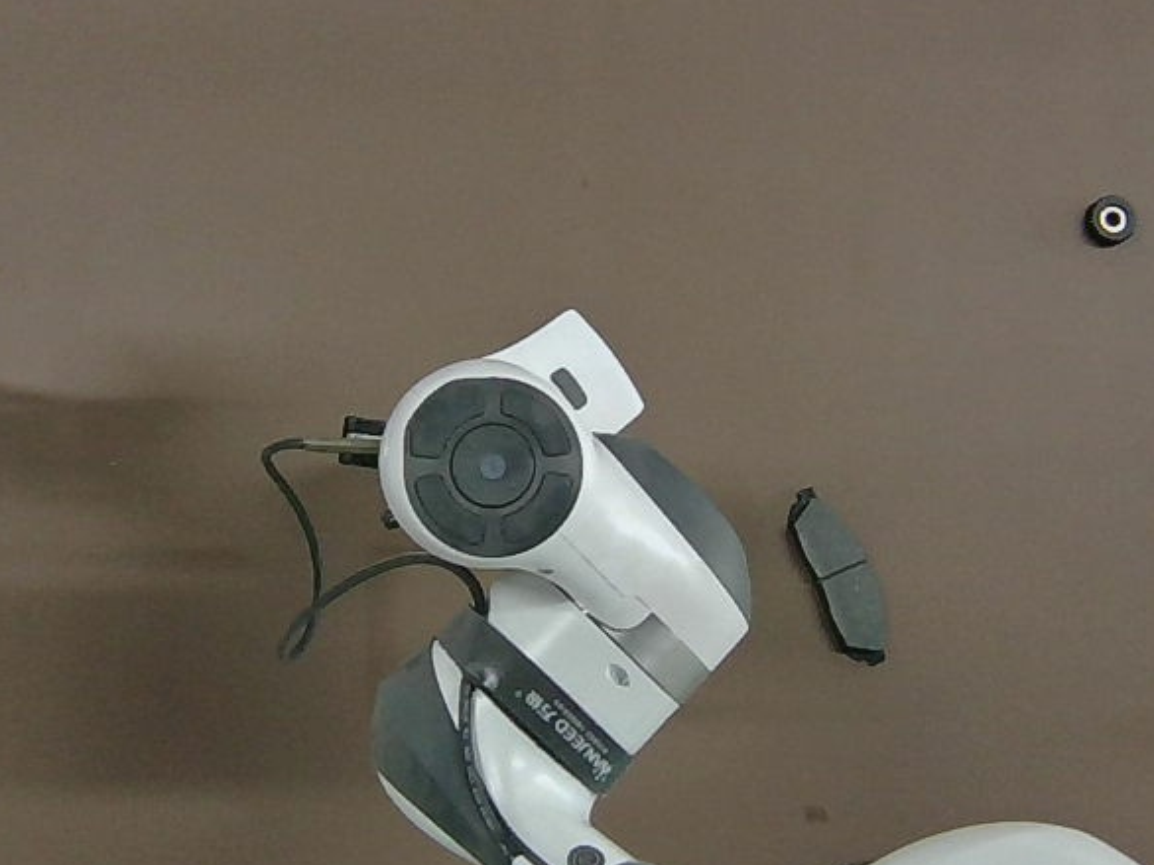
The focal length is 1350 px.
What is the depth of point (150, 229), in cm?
89.6
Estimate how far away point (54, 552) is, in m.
0.861
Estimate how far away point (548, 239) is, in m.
0.896
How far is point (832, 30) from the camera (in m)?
0.923
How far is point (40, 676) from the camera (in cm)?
85.3
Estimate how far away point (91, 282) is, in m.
0.891
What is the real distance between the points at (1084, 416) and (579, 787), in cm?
49.2
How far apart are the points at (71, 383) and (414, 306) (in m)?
0.229
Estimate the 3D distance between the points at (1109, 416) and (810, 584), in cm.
22.9
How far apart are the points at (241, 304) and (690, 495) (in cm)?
43.0
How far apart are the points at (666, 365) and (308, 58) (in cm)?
32.2
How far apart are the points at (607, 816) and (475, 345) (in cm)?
31.4
